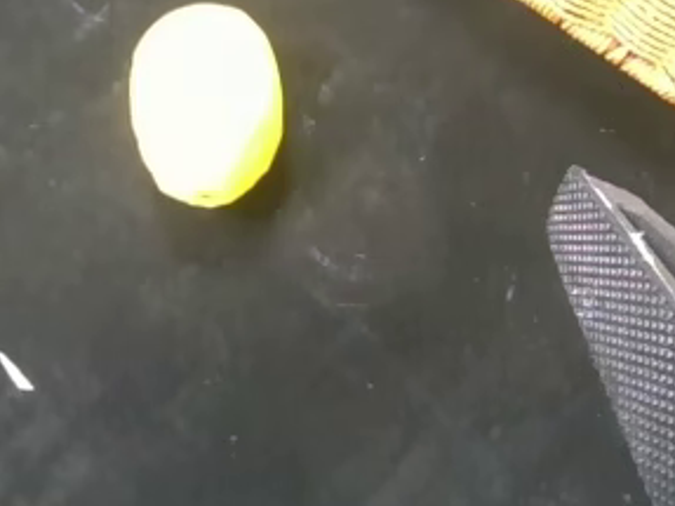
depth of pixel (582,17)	33.0 centimeters
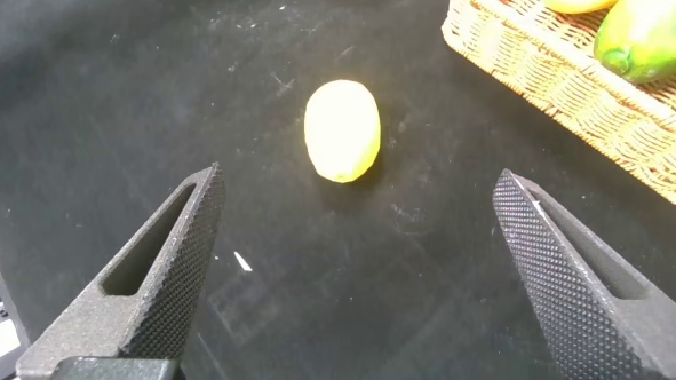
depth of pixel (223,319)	29.9 centimeters
